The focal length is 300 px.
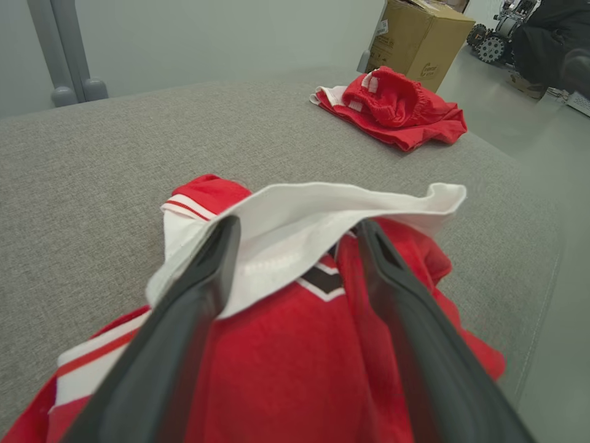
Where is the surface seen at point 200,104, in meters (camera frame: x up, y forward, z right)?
(0.128, 0.318, -0.103)

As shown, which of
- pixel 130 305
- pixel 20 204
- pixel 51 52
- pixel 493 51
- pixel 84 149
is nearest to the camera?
pixel 130 305

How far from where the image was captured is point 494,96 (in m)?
1.909

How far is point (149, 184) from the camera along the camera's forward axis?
0.725 feet

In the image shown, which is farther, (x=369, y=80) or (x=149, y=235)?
(x=369, y=80)

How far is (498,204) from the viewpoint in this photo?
335 mm

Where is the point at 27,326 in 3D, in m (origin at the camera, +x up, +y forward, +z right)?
(-0.052, 0.142, -0.133)

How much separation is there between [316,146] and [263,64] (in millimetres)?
589

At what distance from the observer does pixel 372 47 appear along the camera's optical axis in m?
1.066

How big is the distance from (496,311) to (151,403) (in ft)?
0.862

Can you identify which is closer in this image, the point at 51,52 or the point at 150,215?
the point at 150,215

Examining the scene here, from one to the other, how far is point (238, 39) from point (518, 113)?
1874mm

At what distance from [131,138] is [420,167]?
11.65 inches

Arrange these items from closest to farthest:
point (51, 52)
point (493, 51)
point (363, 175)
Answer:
point (363, 175) < point (51, 52) < point (493, 51)

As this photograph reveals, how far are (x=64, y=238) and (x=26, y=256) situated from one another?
0.84 inches

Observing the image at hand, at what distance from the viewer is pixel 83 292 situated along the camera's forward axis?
0.522ft

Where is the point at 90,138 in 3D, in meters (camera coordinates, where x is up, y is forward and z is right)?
(0.070, 0.242, -0.172)

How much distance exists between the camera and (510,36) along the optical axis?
2012 mm

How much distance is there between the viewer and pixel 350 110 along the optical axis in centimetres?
37.8

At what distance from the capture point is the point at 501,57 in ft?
6.984

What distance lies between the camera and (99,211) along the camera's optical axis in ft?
0.639

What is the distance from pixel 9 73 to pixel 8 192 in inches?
16.56
